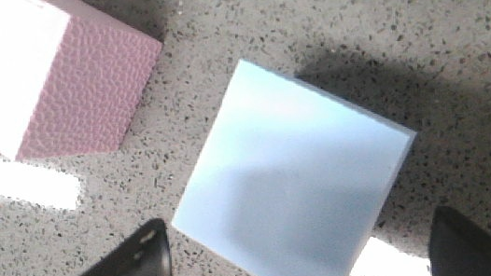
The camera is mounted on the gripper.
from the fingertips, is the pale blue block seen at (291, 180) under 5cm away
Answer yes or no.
yes

